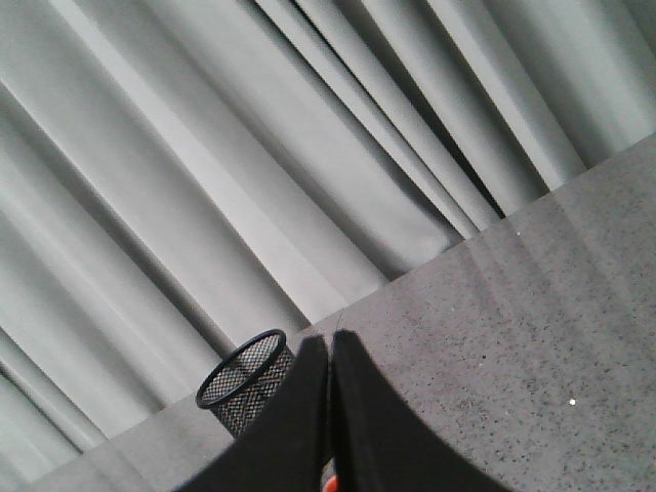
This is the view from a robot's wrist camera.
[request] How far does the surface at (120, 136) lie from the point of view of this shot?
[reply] 26.8 in
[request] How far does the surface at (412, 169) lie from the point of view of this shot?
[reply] 25.0 in
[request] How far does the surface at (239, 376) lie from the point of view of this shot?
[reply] 17.4 in
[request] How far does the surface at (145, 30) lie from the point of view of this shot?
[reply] 25.1 in
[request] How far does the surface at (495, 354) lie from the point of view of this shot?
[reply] 15.2 in
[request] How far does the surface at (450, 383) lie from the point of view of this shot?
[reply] 15.3 in
